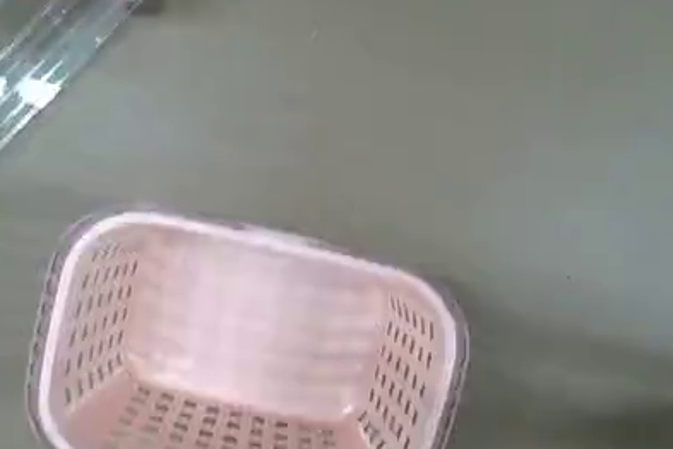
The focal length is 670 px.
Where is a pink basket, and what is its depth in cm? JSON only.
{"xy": [271, 372], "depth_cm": 64.2}
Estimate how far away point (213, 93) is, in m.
0.610
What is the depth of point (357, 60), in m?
0.608
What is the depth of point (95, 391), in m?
0.550
